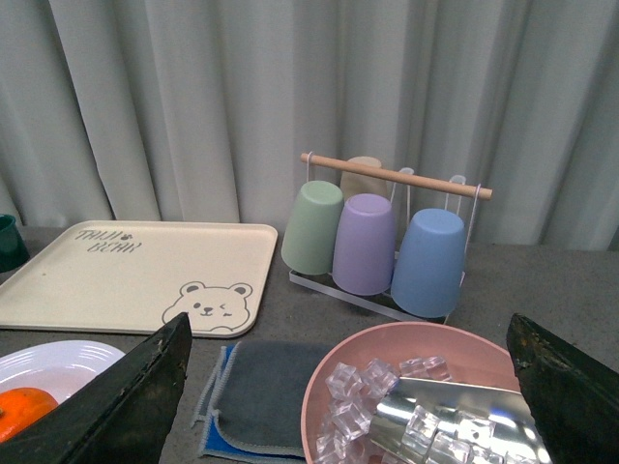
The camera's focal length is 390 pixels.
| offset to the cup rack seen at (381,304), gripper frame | right 89 millimeters, down 276 millimeters, forward 337 millimeters |
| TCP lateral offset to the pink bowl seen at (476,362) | right 142 millimeters |
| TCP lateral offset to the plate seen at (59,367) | left 285 millimeters |
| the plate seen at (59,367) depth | 420 millimeters |
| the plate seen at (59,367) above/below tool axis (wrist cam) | down 266 millimeters |
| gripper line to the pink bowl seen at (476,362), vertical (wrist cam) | down 202 millimeters |
